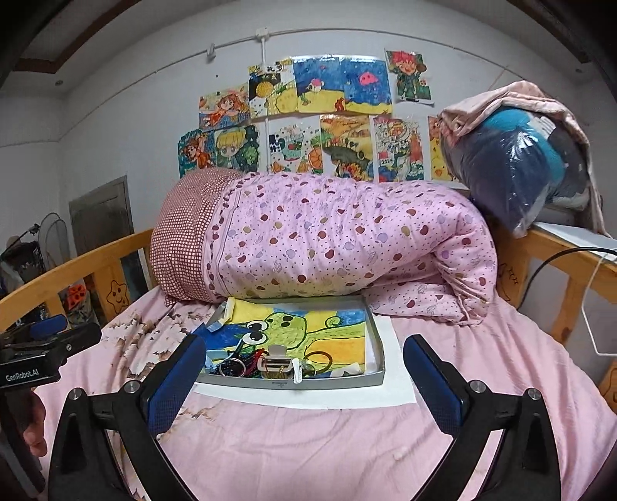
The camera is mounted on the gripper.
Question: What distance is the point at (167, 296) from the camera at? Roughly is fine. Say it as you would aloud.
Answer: six hundred twenty-three millimetres

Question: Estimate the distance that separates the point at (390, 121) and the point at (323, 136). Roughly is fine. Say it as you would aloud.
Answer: three hundred sixty-four millimetres

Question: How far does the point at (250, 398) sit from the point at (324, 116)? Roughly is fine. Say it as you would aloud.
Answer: one thousand two hundred four millimetres

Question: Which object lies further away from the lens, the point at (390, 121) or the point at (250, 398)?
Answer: the point at (390, 121)

